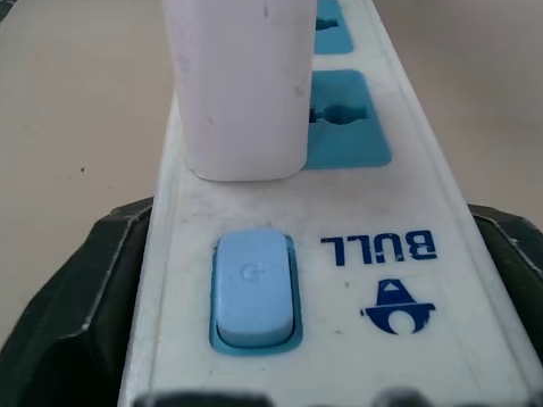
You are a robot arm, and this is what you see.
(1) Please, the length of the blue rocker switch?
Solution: 0.018 metres.
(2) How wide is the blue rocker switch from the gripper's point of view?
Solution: 0.011 metres.
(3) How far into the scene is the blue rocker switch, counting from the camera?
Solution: 0.065 metres.
